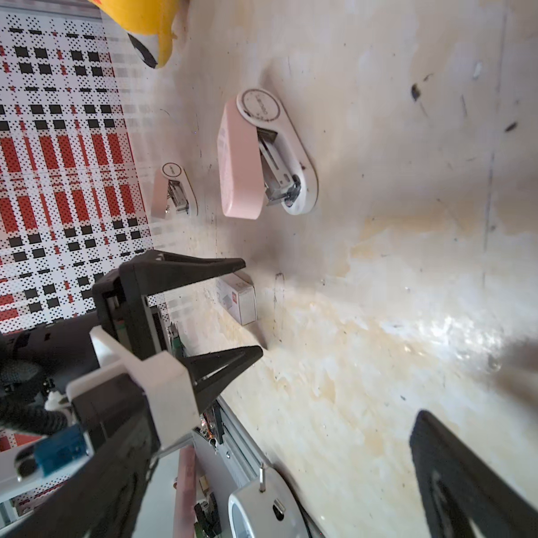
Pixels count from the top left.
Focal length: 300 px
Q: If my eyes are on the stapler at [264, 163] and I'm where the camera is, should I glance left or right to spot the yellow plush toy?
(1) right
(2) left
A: 2
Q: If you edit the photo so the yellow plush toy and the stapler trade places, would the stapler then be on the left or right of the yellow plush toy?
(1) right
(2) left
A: 2
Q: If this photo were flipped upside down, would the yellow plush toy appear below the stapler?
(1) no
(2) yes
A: 2
